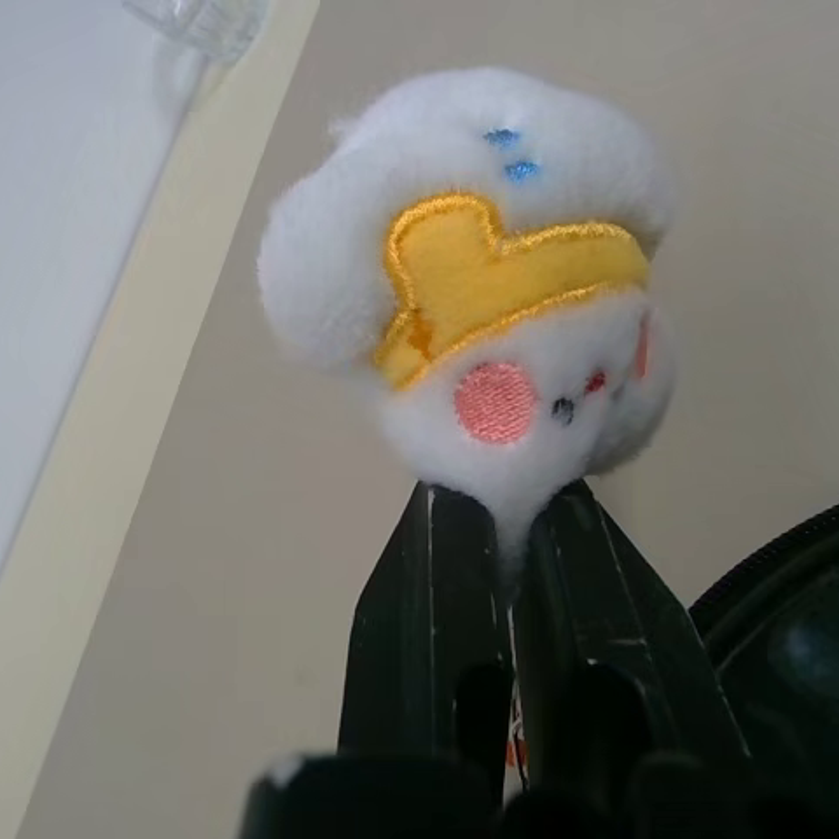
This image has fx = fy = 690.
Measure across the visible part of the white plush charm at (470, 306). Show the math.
Physical size ≈ 4.9 cm
Endpoints: (375, 401), (644, 134)
Size in the image = √((644 − 375)² + (401 − 134)²) = 379 px
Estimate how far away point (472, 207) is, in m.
0.077
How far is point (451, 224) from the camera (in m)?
0.077
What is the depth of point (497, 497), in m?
0.076
